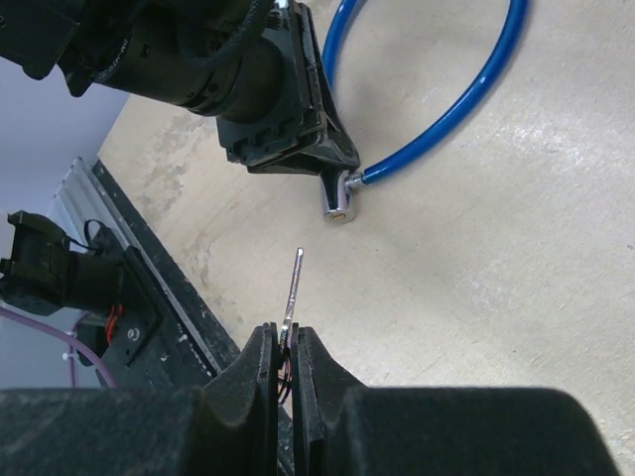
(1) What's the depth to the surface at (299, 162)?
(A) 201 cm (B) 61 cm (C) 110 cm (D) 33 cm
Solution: (D) 33 cm
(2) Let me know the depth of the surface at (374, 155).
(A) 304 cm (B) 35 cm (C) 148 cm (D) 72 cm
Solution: (B) 35 cm
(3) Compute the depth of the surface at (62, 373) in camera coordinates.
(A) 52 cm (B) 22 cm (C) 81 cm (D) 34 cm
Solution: (A) 52 cm
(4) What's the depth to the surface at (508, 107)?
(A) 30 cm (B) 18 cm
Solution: (A) 30 cm
